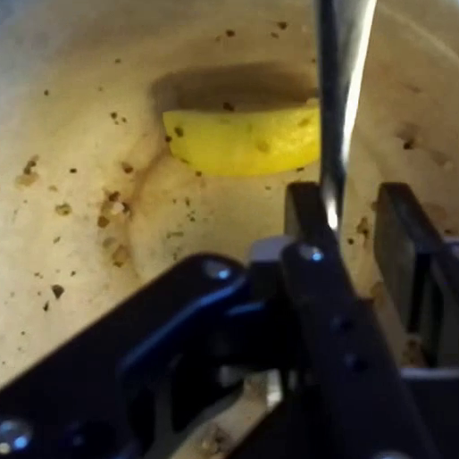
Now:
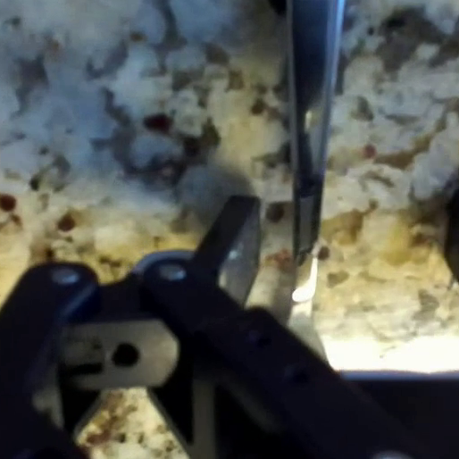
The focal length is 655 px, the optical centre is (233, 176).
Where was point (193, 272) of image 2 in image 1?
on the gripper
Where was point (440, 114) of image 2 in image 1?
out of view
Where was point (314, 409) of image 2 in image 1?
on the gripper
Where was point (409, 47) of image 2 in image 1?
out of view
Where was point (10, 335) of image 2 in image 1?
on the gripper
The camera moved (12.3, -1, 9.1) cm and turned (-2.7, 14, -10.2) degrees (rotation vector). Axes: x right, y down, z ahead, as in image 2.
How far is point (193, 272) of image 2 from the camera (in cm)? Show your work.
Match in image 1: it moves with the camera, so can't triangulate
Depth by eye ≈ 12.2 cm
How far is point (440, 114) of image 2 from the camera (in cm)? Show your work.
Match in image 1: out of view, so can't triangulate
Depth by eye ≈ 16.1 cm
